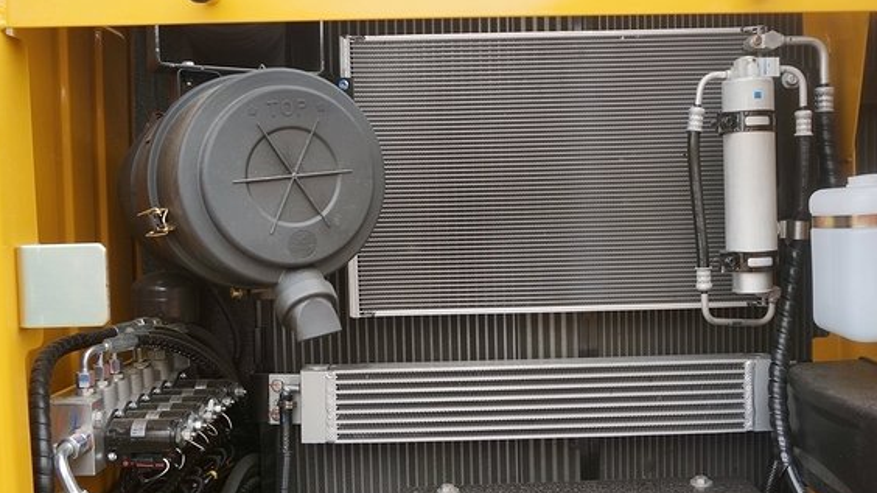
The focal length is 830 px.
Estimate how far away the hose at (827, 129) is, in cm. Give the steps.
Endpoints: (822, 84), (831, 186)
Physical span ≈ 13.1 cm
Span in pixels = √((831 - 822)² + (186 - 84)²) = 102 px
Distance from the camera = focal length × physical span / span in pixels = 830 × 13.1 / 102 = 106.6 cm
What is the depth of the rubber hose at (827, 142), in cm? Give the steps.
Endpoints: (823, 109), (830, 186)
Physical span ≈ 9.9 cm
Span in pixels = √((830 - 823)² + (186 - 109)²) = 77 px
Distance from the camera = focal length × physical span / span in pixels = 830 × 9.9 / 77 = 106.7 cm
